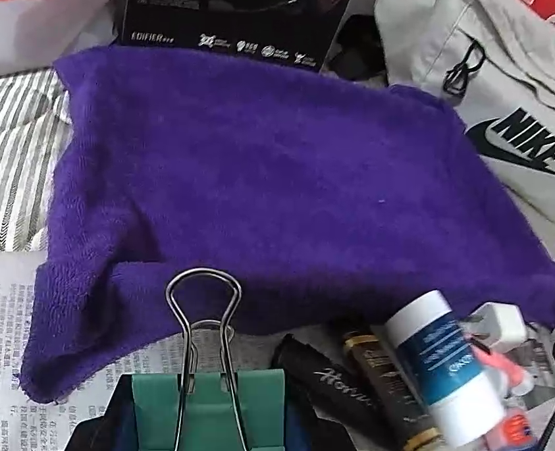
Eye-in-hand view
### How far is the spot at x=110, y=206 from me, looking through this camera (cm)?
17.0 cm

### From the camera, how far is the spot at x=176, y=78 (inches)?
11.2 in

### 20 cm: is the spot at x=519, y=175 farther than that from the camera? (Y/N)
Y

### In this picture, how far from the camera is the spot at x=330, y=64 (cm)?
46.5 cm

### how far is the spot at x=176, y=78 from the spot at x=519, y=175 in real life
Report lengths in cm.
37.2 cm

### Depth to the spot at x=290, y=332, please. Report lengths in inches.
7.5 in

